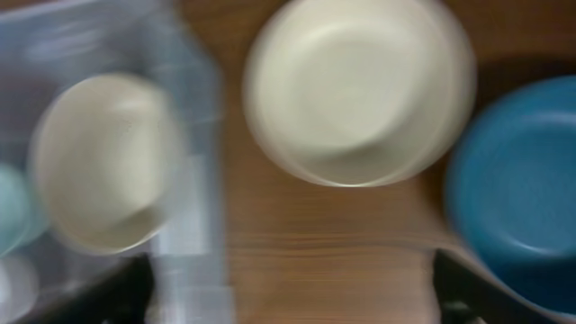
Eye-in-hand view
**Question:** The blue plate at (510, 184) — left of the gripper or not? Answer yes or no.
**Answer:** no

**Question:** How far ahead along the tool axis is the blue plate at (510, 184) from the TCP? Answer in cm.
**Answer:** 19 cm

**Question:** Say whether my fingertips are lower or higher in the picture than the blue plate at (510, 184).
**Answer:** lower

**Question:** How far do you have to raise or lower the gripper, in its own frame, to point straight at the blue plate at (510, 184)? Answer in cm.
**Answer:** down: 7 cm

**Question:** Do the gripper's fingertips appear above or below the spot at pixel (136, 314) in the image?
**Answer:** above

